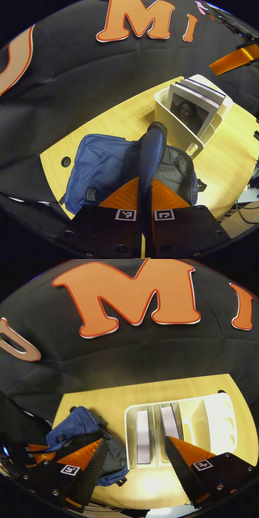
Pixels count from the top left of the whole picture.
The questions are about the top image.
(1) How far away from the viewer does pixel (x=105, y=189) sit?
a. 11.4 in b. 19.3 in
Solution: a.
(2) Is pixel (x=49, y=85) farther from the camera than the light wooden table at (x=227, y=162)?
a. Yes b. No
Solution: b.
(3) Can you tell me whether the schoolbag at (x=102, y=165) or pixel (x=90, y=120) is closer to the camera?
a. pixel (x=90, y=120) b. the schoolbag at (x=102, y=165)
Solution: b.
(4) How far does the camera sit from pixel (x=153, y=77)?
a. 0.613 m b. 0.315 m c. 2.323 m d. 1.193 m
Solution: a.
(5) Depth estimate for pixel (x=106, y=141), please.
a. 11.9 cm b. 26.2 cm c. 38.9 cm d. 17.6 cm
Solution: c.
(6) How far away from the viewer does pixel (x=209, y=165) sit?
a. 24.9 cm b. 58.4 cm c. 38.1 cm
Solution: c.
